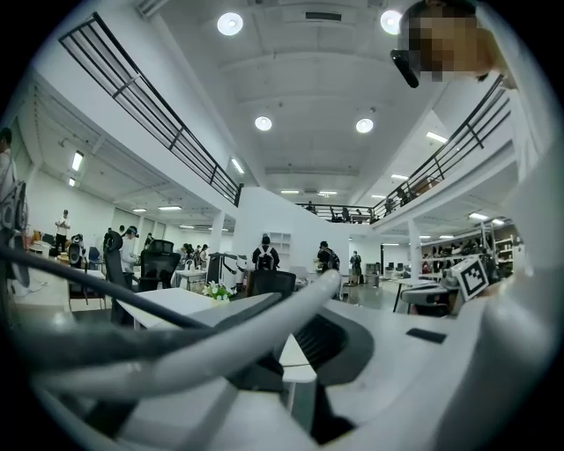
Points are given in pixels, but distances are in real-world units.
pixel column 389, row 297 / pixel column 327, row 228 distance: 3.0 m.
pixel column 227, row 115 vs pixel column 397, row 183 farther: Pixel column 397, row 183.
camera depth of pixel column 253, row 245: 4.3 m.
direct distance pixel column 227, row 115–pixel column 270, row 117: 1.7 m.
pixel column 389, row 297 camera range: 3.2 m.
